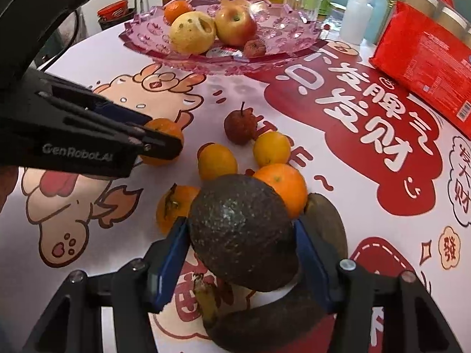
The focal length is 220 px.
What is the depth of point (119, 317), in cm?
4.6
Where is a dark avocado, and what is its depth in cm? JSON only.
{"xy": [240, 223], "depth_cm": 10.0}
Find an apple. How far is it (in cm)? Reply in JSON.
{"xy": [236, 25], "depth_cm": 27.5}
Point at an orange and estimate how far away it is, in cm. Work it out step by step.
Pixel: (284, 177)
Opposite edges: (268, 165), (304, 206)
Span in pixels = sqrt((304 - 268)^2 + (206 - 165)^2) = 55 px
Real span ≈ 3.9 cm
Depth = focal length * real span / span in pixels = 220 * 3.9 / 55 = 15.6 cm
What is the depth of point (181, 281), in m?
0.136
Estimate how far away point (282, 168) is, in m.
0.153
